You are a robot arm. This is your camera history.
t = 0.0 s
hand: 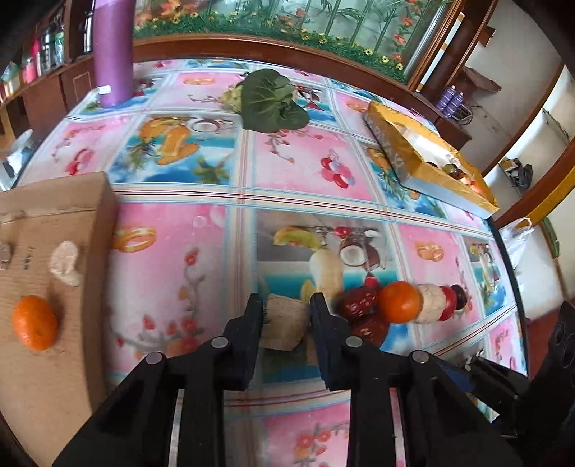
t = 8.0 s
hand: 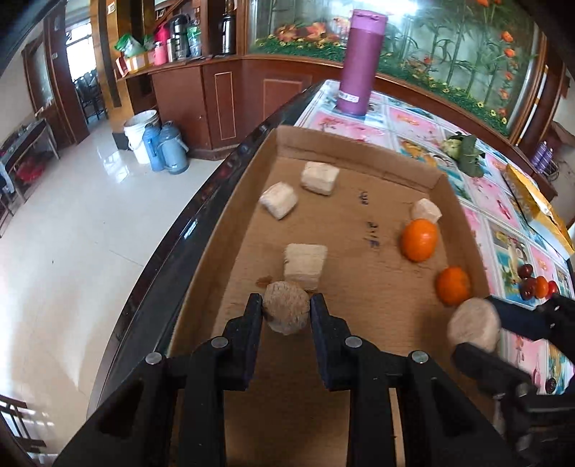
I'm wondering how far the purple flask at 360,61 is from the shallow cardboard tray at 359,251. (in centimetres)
roughly 33.9 cm

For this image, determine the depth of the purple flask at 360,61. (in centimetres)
roughly 26.7 cm

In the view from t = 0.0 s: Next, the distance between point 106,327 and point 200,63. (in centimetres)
roughly 44.2 cm

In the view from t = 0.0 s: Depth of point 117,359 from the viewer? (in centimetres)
roughly 9.2 cm

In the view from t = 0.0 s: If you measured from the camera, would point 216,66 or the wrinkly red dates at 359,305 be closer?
the wrinkly red dates at 359,305

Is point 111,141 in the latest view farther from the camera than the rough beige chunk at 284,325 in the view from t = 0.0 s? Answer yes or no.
yes

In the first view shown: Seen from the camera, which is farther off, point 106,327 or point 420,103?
point 420,103

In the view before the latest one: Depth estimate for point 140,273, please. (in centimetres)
roughly 12.4 cm

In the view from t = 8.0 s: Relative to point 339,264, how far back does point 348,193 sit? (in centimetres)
roughly 4.6 cm

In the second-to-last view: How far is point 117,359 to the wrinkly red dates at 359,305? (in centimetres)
roughly 16.1 cm

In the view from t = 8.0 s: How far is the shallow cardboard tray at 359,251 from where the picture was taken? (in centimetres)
roughly 17.0 cm

